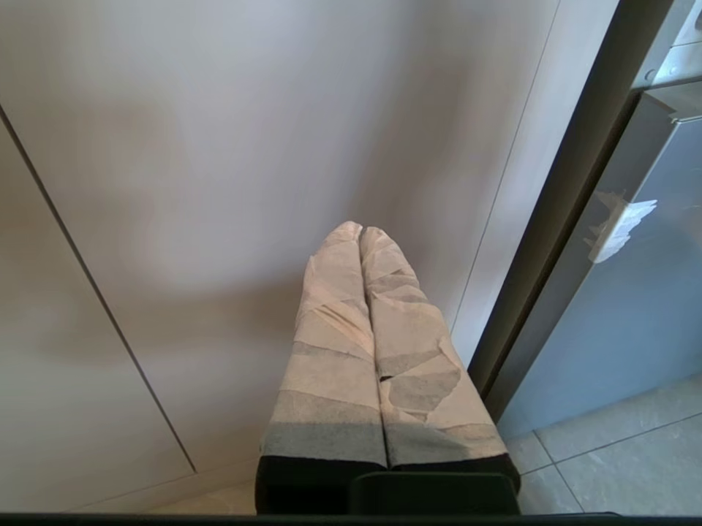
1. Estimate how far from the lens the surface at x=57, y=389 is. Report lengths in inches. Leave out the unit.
21
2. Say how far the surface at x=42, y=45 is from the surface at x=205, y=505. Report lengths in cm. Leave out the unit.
86
